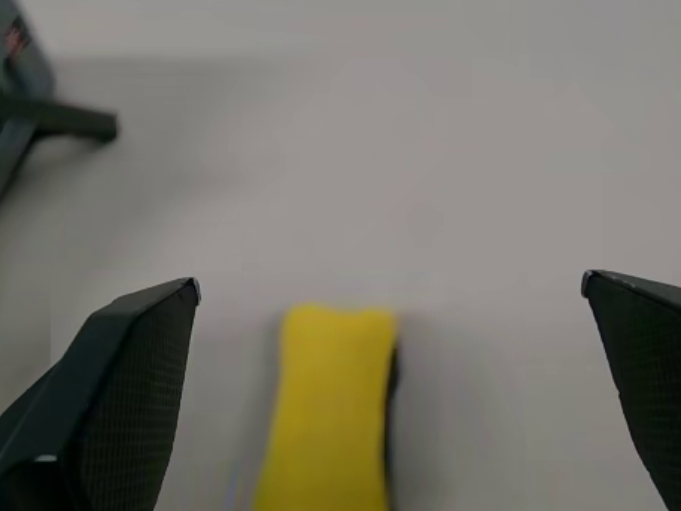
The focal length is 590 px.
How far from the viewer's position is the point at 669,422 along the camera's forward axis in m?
0.079

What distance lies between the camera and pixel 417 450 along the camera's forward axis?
0.171m

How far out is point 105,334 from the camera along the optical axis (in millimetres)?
72

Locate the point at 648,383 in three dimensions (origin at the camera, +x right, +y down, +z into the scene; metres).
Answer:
(0.044, 0.018, 0.084)

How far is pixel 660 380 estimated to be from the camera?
81 millimetres

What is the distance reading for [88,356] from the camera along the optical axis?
2.69 inches

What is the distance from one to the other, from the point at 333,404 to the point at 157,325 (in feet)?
0.322

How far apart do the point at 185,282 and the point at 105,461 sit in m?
0.039

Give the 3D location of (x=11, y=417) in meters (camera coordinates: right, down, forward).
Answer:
(-0.035, 0.017, 0.062)

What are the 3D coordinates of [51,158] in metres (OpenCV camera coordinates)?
(-0.124, -0.042, 0.248)

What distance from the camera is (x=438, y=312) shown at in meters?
0.196

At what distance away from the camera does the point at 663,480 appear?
81 millimetres

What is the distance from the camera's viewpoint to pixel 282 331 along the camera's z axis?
195 millimetres

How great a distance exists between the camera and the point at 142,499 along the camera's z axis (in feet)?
0.248
